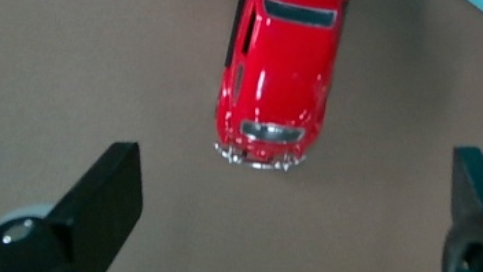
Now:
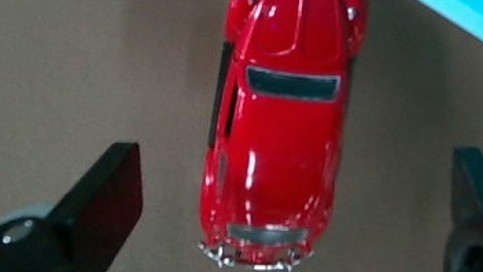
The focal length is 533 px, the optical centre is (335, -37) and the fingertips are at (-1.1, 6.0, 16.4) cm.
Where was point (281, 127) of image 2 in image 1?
[288, 46]
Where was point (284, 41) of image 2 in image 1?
out of view
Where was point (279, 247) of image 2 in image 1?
[279, 146]
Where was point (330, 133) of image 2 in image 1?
[326, 55]
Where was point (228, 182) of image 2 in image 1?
[244, 89]
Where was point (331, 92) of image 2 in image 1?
[329, 21]
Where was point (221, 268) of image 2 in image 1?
[230, 166]
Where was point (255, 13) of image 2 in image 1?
out of view
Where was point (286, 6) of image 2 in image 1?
out of view
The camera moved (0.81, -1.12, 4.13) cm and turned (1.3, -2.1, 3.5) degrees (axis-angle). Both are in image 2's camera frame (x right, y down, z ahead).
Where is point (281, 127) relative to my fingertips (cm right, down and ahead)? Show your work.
Match in image 1: (288, 46)
Lens distortion: small
Without the rotation = (288, 46) rotated by (-1.3, 2.1, -3.5) degrees = (313, 60)
Shift in y = 60 - 127 = -67 px
Pixels from centre = 60 - (-37) = 97 px
Depth = (focal length * move down - pixels from centre * move ahead) / shift = (533 * (-1.12) - 97 * 4.13) / (-67) = (-596.96 - 400.61) / (-67) = -997.57 / (-67) = 14.9 cm
Right of the camera = (x - centre x) * depth / focal length = (281 - 335) * 14.9 / 533 = -1.5 cm
Down from the camera = (y - centre y) * depth / focal length = (127 - (-37)) * 14.9 / 533 = 4.6 cm
From the fingertips = (right, down, depth) - fingertips = (-1.5, 4.6, 14.9) - (-1.1, 6.0, 16.4) = (-0.4, -1.4, -1.5) cm
Between the fingers? maybe
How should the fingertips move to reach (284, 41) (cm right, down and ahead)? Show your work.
Match in image 1: out of view, so can't triangulate
Depth by eye ~ 15.9 cm
Right of the camera = (x - centre x) * depth / focal length = (284 - 335) * 15.9 / 533 = -1.5 cm
Down from the camera = (y - centre y) * depth / focal length = (41 - (-37)) * 15.9 / 533 = 2.3 cm
From the fingertips = (right, down, depth) - fingertips = (-1.5, 2.3, 15.9) - (-1.1, 6.0, 16.4) = (-0.4, -3.7, -0.5) cm
Between the fingers? no
